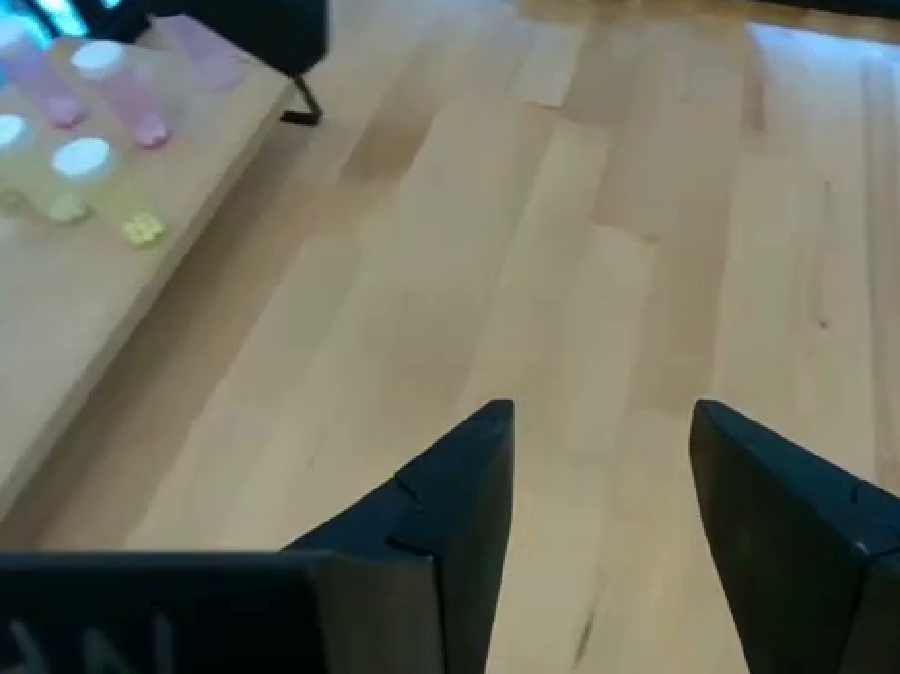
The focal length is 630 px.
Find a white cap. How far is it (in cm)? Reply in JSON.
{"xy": [82, 158], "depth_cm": 31.7}
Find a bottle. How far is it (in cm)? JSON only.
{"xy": [100, 61], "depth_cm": 35.8}
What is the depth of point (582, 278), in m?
0.41
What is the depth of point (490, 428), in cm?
9.3
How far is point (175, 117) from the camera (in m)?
0.43
